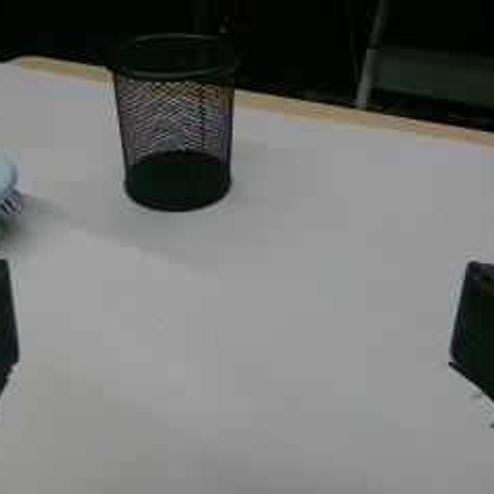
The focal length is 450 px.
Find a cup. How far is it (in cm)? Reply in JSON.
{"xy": [159, 138], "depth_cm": 28.5}
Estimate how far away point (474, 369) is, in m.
0.08
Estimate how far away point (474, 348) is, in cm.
8.2
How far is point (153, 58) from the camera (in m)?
0.31
